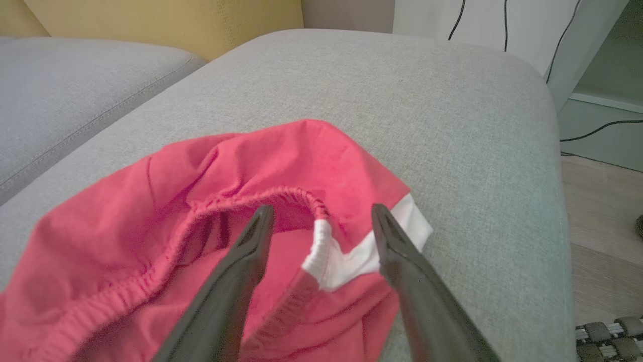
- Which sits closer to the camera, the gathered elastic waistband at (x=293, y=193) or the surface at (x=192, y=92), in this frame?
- The gathered elastic waistband at (x=293, y=193)
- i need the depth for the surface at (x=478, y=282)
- 14.5 centimeters
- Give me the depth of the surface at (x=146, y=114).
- 29.2 centimeters
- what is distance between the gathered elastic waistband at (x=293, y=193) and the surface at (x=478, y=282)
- 12.2 centimeters
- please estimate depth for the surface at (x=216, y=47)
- 55.8 centimeters
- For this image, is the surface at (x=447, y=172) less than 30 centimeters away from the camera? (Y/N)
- Y
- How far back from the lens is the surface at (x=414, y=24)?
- 83.1 centimeters
